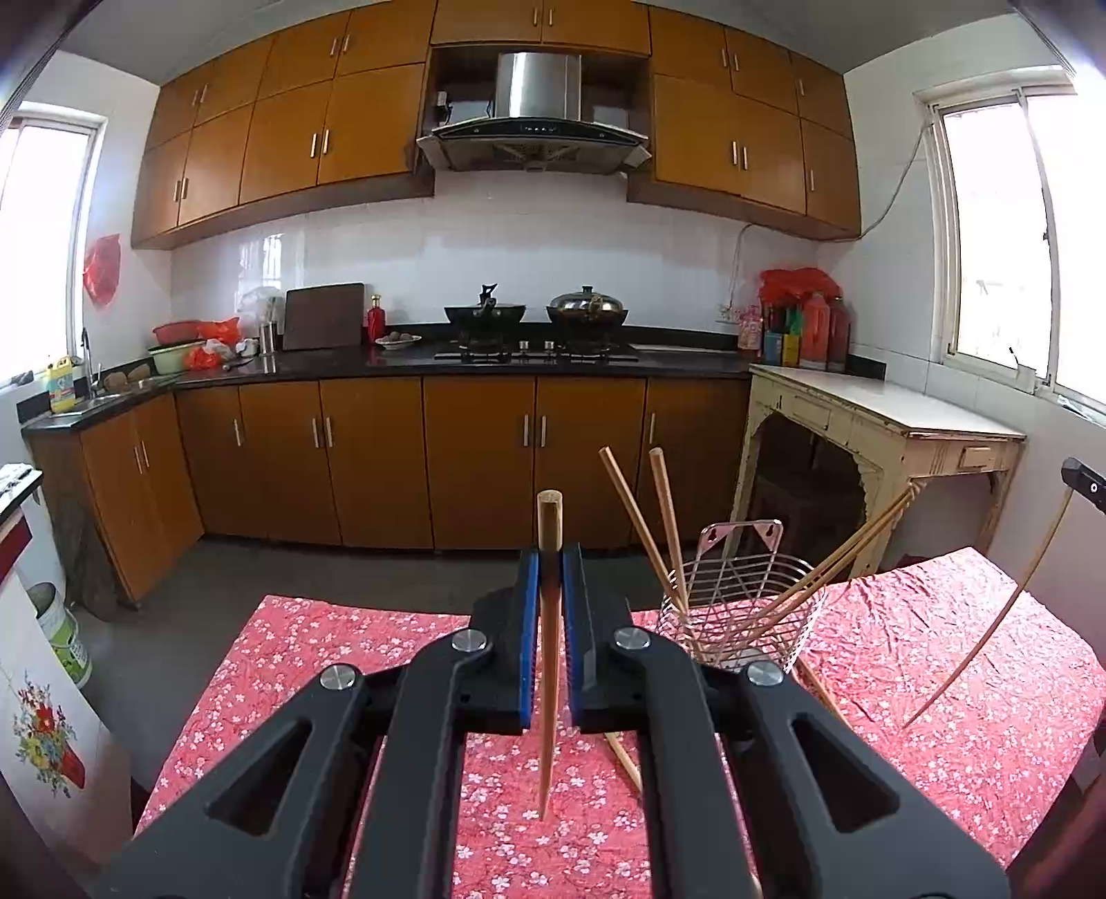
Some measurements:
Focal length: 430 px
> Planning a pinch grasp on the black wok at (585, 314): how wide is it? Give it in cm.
20.4
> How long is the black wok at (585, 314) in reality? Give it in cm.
29.7
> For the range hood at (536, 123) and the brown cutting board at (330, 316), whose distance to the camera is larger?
brown cutting board
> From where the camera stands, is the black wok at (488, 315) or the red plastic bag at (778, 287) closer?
black wok
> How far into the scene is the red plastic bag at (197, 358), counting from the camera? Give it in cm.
139.7
